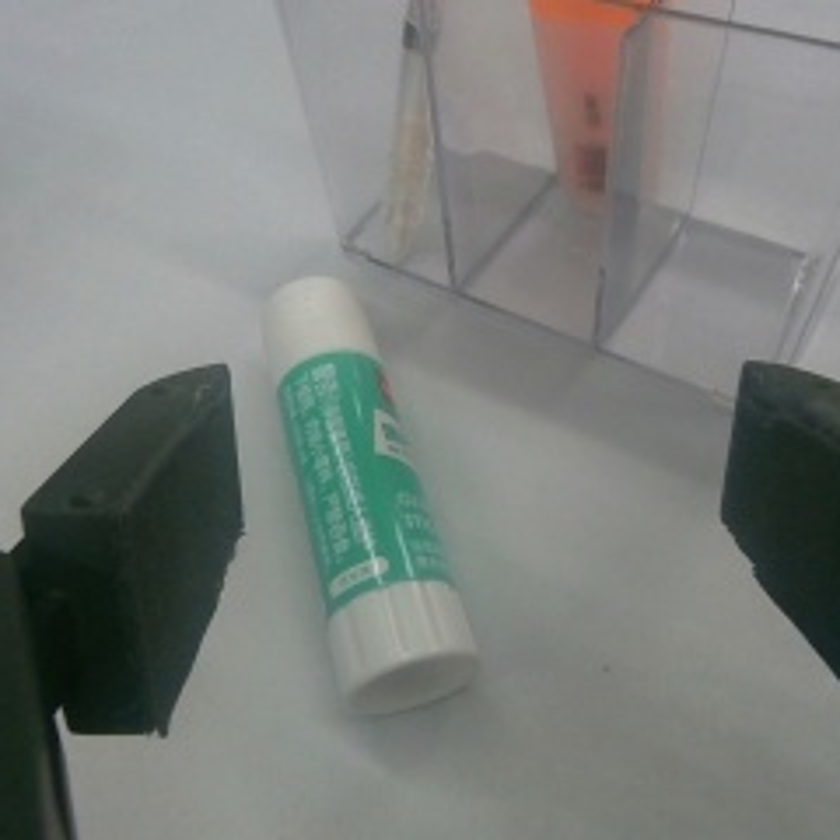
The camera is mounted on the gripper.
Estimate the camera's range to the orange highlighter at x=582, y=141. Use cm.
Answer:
It's roughly 14.5 cm from the lens.
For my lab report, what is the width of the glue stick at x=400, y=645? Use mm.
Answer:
I'd estimate 22 mm.
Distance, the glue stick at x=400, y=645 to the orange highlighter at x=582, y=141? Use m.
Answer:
Roughly 0.098 m.
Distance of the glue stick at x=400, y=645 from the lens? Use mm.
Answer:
The camera is 126 mm from the glue stick at x=400, y=645.
